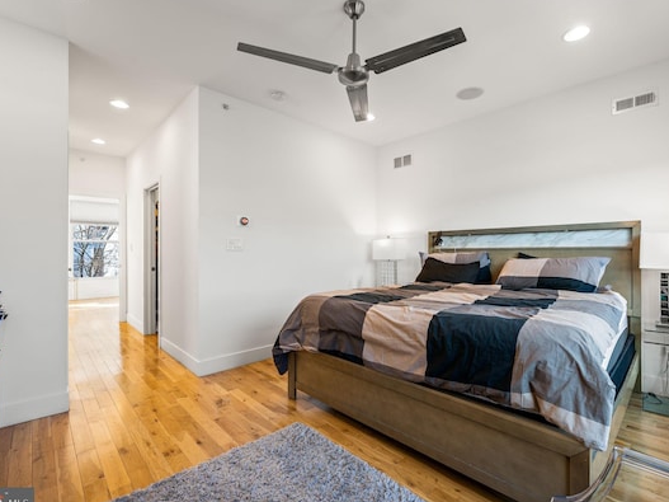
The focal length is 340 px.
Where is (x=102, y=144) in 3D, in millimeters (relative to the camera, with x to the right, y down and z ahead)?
(-3338, -1548, 5035)

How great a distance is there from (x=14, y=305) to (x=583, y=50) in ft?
15.1

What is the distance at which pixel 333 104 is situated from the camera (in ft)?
11.9

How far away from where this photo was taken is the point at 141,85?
332 cm

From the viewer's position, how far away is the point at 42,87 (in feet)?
8.27

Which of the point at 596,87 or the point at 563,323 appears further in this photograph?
the point at 596,87

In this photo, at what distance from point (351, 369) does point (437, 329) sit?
28.3 inches

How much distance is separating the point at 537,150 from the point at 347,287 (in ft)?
9.20

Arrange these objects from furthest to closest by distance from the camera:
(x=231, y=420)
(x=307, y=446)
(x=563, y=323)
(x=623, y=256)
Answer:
(x=623, y=256) > (x=231, y=420) > (x=307, y=446) > (x=563, y=323)

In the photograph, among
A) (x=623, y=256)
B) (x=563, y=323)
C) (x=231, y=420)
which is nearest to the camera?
(x=563, y=323)

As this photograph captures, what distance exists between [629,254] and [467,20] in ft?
7.85

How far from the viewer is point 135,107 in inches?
150

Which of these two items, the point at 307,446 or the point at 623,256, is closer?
the point at 307,446

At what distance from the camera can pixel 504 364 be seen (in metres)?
1.47

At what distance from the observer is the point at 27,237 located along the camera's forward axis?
248 cm

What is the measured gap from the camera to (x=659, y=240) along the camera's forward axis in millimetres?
2321

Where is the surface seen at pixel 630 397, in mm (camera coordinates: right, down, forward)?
(2326, 1144, 2524)

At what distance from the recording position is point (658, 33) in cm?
232

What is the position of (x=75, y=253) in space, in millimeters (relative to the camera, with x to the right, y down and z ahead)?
(-6284, 52, 8586)

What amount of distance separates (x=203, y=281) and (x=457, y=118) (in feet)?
11.2

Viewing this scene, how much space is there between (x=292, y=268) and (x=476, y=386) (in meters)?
2.74

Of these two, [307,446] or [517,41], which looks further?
[517,41]

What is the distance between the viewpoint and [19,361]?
245 cm
